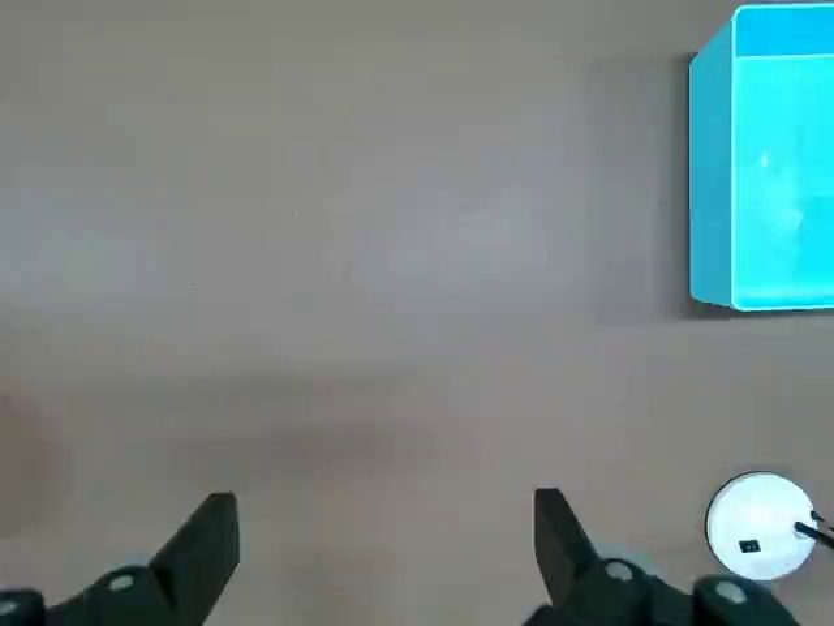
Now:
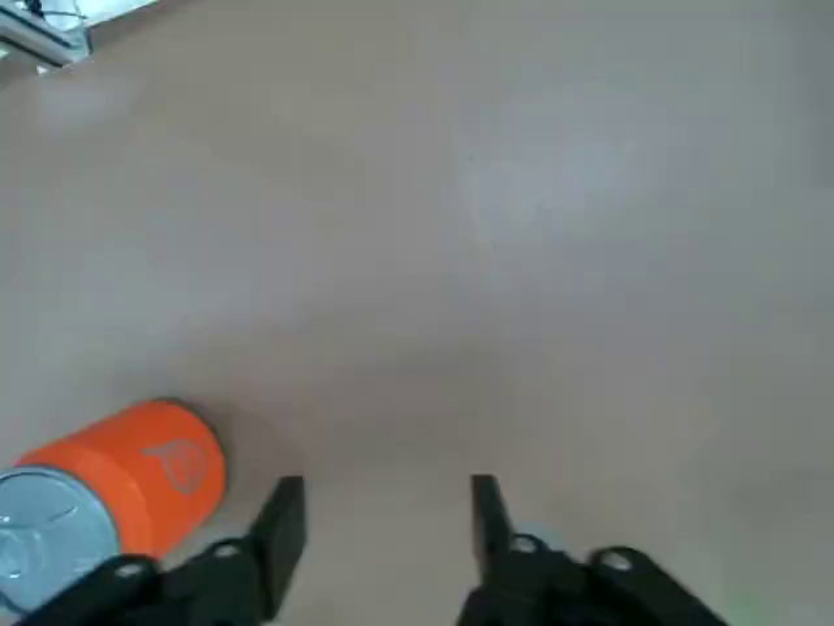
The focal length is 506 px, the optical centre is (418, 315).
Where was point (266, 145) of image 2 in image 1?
[89, 147]
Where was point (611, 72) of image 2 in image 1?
[431, 174]
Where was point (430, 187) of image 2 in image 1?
[242, 232]
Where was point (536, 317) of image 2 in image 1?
[314, 380]
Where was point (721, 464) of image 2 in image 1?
[453, 555]
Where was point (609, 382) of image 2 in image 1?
[368, 457]
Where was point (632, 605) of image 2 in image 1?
on the gripper
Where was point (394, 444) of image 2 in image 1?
[148, 472]
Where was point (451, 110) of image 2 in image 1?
[279, 166]
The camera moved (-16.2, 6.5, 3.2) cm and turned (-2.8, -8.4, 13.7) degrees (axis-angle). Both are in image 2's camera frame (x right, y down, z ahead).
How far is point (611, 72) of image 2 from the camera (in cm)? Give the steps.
Same point in image 1: (431, 174)
Lens distortion: small
With the camera's turn undone = (431, 174) rotated by (2.8, 8.4, -13.7) degrees = (468, 138)
Shift in x = 468 - 611 = -143 px
Pixels from centre = 468 - 418 = 50 px
Depth = (focal length × move right - pixels from centre × move ahead) / shift = (506 × (-16.2) - 50 × 3.2) / (-143) = (-8197.2 - 160) / (-143) = -8357.2 / (-143) = 58.4 cm
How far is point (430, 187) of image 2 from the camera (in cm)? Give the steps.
Same point in image 1: (242, 232)
Lens distortion: small
With the camera's turn undone = (242, 232) rotated by (2.8, 8.4, -13.7) degrees = (303, 245)
Shift in x = 303 - 430 = -127 px
Pixels from centre = 303 - 418 = -115 px
Depth = (focal length × move right - pixels from centre × move ahead) / shift = (506 × (-16.2) - (-115) × 3.2) / (-127) = (-8197.2 - (-368)) / (-127) = -7829.2 / (-127) = 61.6 cm
